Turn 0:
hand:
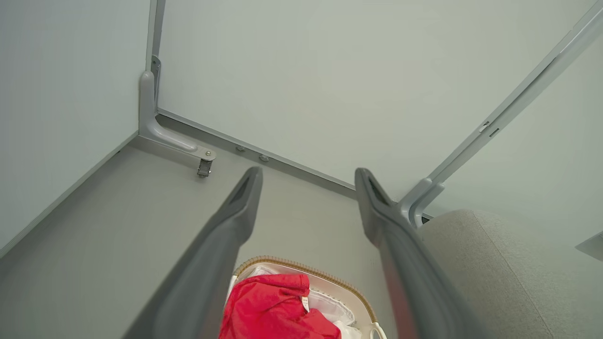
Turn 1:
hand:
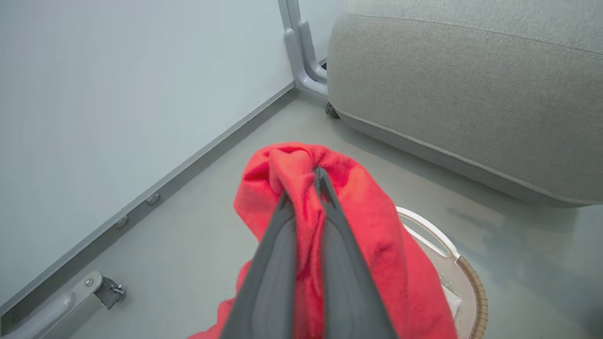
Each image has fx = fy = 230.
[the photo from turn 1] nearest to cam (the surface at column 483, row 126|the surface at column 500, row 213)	The surface at column 483, row 126
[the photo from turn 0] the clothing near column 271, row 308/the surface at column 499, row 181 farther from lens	The surface at column 499, row 181
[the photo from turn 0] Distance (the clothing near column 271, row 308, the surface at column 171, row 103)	0.64m
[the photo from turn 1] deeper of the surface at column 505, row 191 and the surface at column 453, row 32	The surface at column 505, row 191
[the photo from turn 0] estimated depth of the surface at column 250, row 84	0.66m
